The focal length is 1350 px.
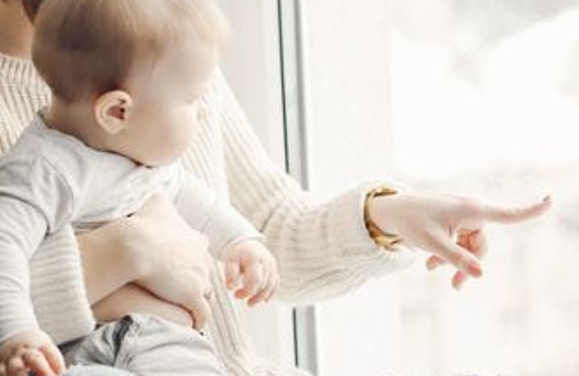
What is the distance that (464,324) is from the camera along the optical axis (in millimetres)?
1604

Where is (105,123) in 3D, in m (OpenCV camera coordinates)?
(-0.16, -0.06, 1.15)

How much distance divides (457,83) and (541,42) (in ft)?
0.51

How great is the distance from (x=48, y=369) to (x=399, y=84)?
0.75 m

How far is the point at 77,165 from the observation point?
3.85 ft

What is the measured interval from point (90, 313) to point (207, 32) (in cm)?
26

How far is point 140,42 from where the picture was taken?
113 centimetres

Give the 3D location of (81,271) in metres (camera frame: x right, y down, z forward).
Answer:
(-0.18, 0.07, 1.15)

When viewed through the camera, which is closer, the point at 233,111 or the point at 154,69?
the point at 154,69

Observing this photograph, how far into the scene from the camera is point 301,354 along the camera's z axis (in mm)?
1740

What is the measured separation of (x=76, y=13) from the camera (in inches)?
45.0

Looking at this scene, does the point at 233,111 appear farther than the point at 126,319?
Yes

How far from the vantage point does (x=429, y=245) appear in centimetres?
128

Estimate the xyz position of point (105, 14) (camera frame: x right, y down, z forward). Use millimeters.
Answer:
(-155, -146, 1137)

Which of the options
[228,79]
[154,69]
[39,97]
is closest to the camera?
[154,69]

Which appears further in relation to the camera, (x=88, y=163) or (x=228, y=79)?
(x=228, y=79)

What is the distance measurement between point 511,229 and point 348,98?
0.31 meters

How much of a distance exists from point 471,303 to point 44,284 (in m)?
0.62

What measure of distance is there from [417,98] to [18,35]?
50cm

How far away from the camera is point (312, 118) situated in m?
1.72

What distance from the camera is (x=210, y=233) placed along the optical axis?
1317mm

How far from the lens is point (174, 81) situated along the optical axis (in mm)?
1155

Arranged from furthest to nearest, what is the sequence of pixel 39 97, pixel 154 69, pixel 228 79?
pixel 228 79 > pixel 39 97 > pixel 154 69
